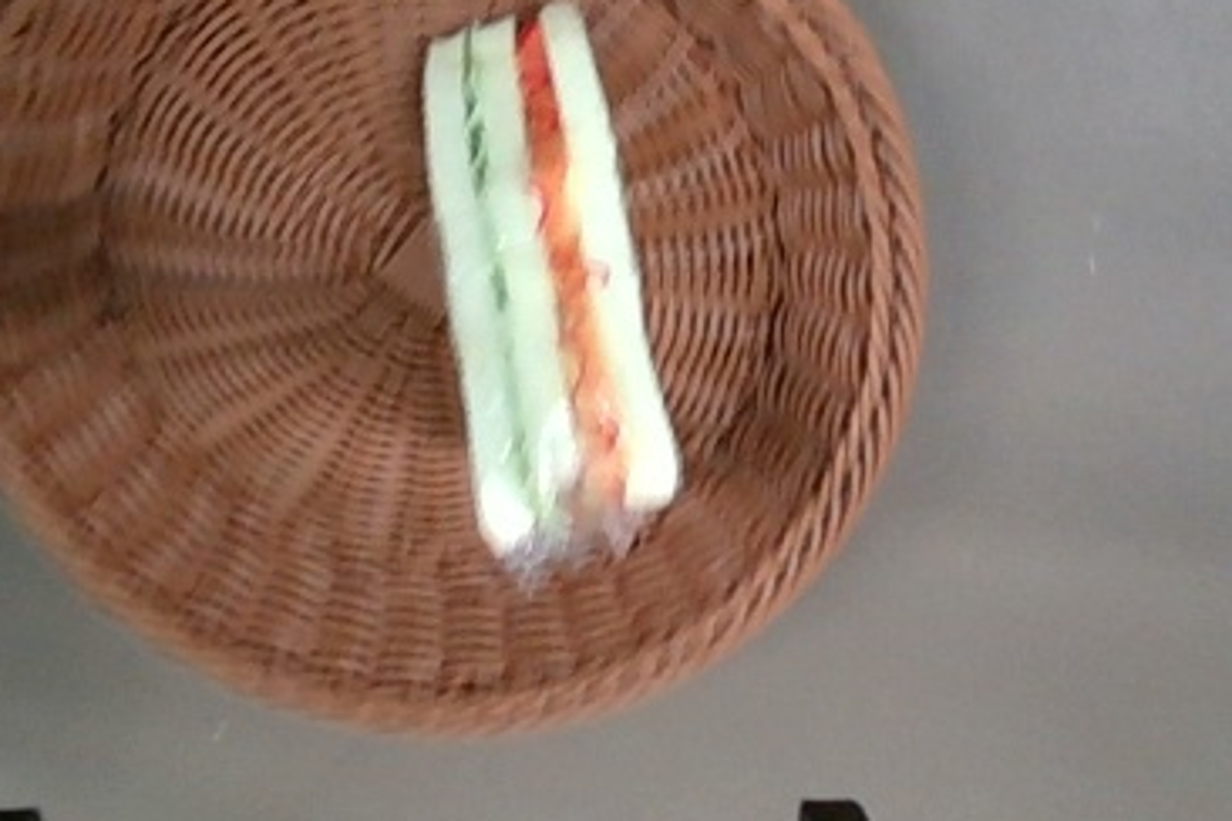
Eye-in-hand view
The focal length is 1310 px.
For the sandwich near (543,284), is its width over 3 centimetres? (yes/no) Yes
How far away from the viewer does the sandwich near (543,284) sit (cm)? Maybe 33.2 centimetres.
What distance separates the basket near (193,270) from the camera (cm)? It's roughly 41.6 centimetres from the lens.
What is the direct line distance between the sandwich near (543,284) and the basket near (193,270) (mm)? About 143 millimetres, straight-line.
